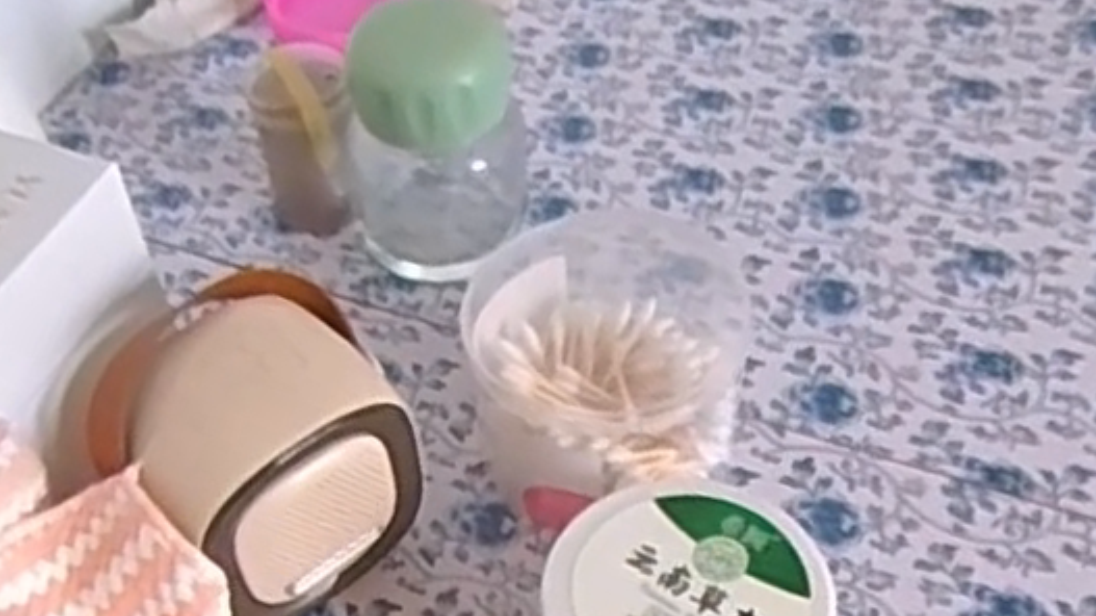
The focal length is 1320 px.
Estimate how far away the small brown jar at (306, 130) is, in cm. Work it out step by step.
Endpoints: (293, 47), (304, 233)
Real span ≈ 8.5 cm
Span in the image = √((304 − 293)² + (233 − 47)²) = 186 px
Depth = focal length × real span ÷ span in the image = 1320 × 8.5 ÷ 186 = 60.3 cm
